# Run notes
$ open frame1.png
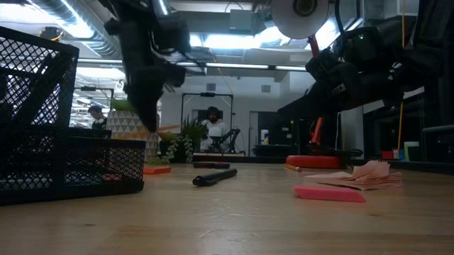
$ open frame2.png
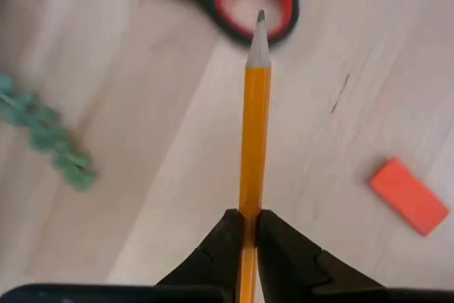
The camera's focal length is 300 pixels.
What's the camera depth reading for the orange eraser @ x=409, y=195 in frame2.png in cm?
16.8
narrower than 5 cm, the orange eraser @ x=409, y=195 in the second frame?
yes
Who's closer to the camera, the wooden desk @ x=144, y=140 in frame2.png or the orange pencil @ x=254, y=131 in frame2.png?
orange pencil
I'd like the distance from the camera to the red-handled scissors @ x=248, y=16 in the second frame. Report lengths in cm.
16.5
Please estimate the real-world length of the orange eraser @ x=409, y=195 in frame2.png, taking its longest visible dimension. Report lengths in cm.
4.8
